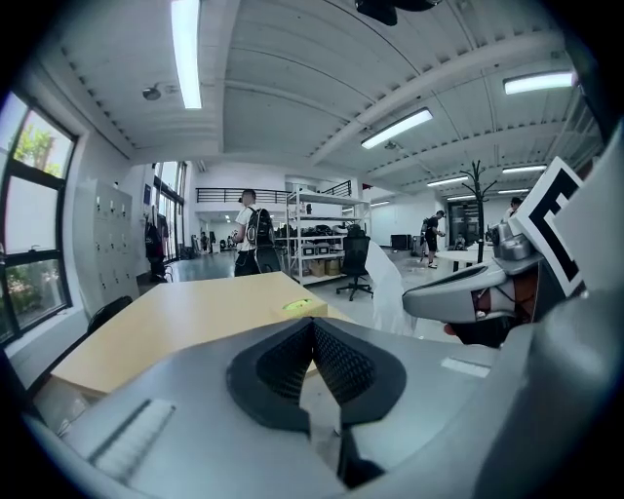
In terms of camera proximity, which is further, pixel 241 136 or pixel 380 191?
pixel 380 191

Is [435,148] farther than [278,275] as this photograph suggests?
Yes

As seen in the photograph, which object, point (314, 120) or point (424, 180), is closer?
point (314, 120)

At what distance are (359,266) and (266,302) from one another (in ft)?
6.68

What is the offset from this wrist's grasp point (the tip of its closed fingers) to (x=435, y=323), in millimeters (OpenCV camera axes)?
(1489, 867, 1235)

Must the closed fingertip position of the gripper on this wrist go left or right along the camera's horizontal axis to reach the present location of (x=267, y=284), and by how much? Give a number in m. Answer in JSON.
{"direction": "left", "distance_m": 0.290}

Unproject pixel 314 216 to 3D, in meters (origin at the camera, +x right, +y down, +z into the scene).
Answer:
(0.059, -0.581, 2.771)

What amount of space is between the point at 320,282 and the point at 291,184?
4.22m

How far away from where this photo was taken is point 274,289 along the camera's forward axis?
2.650ft

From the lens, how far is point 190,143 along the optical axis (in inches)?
71.78

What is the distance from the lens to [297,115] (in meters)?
1.74

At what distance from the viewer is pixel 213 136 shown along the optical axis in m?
1.89

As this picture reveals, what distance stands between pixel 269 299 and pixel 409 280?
10.481ft

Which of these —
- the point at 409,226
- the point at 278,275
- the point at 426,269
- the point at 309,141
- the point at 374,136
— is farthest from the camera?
the point at 409,226

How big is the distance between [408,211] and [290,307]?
5888 millimetres

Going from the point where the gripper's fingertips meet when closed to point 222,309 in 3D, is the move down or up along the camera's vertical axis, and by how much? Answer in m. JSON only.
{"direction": "down", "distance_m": 0.217}

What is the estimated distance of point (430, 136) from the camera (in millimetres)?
1905

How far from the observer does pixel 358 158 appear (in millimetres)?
3105

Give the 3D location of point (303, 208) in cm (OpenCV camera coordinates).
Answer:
(-14.1, -72.2, 265.0)

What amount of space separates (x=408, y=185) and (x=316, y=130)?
403.2cm

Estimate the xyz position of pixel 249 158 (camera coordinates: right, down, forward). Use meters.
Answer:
(-1.215, -1.738, 2.492)

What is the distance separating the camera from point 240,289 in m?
0.79

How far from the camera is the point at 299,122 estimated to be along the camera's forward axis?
1.90 m

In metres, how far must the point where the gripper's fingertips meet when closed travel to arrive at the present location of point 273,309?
0.35

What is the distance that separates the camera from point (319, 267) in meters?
2.83

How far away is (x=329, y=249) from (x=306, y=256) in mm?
620

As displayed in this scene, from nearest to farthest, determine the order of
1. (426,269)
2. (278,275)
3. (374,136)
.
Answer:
(278,275), (374,136), (426,269)
